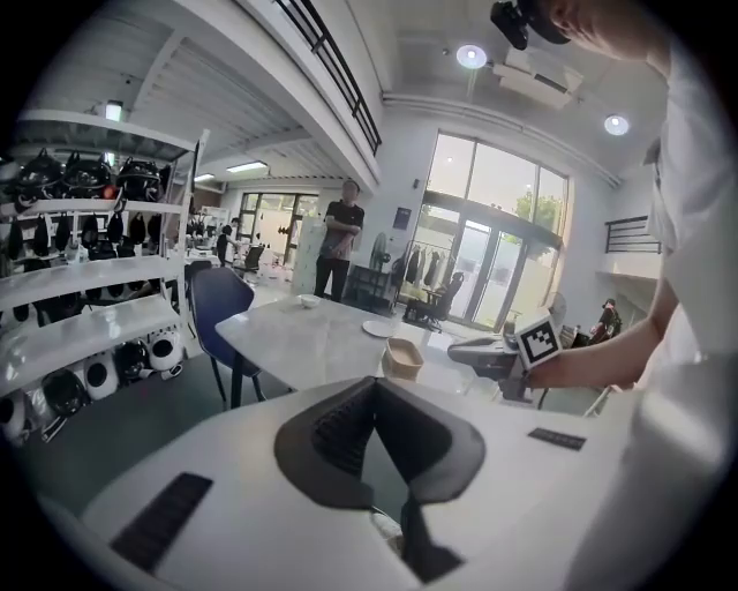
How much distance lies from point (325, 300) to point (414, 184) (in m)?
3.593

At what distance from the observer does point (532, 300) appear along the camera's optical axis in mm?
3267

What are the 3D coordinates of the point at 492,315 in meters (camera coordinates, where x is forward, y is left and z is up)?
(3.619, -2.855, -0.517)

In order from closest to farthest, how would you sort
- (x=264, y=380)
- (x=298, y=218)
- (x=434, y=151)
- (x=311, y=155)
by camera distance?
(x=264, y=380) < (x=311, y=155) < (x=434, y=151) < (x=298, y=218)

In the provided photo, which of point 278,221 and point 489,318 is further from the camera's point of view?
point 278,221

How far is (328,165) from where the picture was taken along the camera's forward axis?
3092 mm

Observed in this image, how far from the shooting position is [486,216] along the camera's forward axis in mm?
3270

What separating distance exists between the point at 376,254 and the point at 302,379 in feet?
8.694

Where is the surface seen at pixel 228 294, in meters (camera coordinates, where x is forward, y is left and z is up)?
(0.889, 0.871, -0.007)

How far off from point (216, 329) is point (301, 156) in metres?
3.683

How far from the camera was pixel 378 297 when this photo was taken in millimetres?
3838

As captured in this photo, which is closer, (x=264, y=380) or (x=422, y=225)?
(x=264, y=380)

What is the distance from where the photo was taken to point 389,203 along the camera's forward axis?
3590mm

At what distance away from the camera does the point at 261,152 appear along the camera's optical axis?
2510 mm

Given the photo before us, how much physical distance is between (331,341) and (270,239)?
5465 mm

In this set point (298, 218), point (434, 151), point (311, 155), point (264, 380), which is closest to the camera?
point (264, 380)

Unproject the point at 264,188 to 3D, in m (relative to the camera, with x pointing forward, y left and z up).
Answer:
(4.366, 3.277, 3.219)

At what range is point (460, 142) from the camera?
3052mm

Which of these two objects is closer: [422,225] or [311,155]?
[311,155]

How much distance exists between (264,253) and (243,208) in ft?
7.464

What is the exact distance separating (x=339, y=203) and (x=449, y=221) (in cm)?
268.0

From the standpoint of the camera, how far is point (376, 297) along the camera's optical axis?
3809mm

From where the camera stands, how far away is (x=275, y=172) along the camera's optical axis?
144.10 inches
